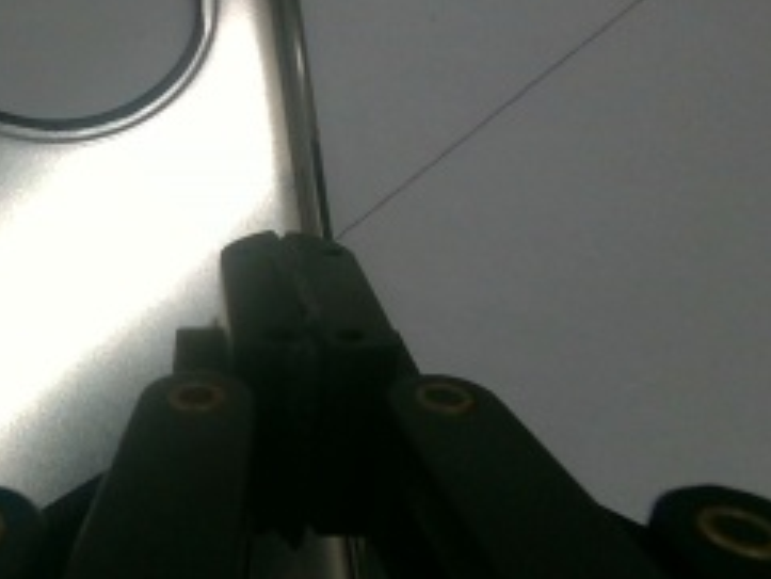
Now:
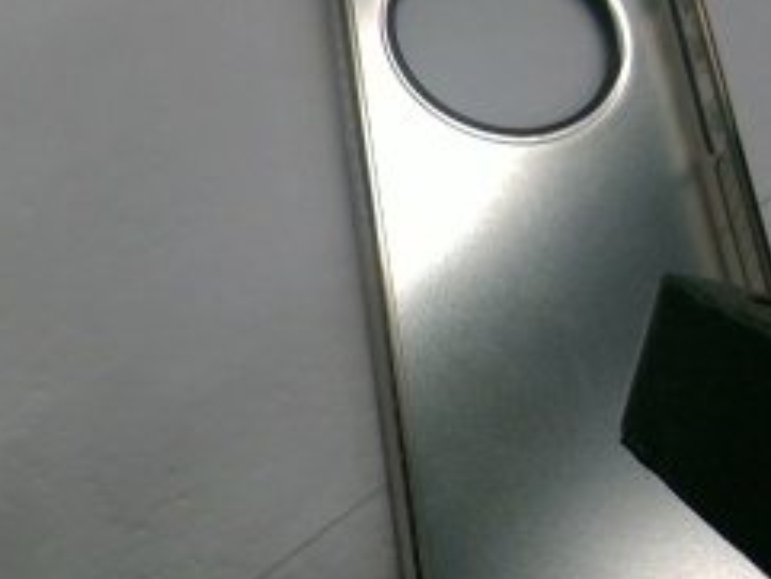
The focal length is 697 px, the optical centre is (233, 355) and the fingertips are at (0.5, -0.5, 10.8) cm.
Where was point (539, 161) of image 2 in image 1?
[95, 159]
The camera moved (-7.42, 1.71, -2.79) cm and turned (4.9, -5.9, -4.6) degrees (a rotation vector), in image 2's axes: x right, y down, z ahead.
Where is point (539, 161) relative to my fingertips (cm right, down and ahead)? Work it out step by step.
Same point in image 1: (95, 159)
Lens distortion: small
Corrected for the turn = (95, 159) rotated by (-4.9, 5.9, 4.6) degrees = (184, 217)
Shift in x = 184 - 539 = -355 px
Pixels from centre = 184 - 233 = -49 px
Depth = (focal length * move right - pixels from centre * move ahead) / shift = (697 * (-7.42) - (-49) * (-2.79)) / (-355) = (-5171.74 - 136.71) / (-355) = -5308.45 / (-355) = 15.0 cm
Right of the camera = (x - centre x) * depth / focal length = (539 - 233) * 15.0 / 697 = 6.6 cm
Down from the camera = (y - centre y) * depth / focal length = (161 - 355) * 15.0 / 697 = -4.2 cm
From the fingertips = (right, down, depth) - fingertips = (6.6, -4.2, 15.0) - (0.5, -0.5, 10.8) = (6.1, -3.7, 4.2) cm
Between the fingers? no
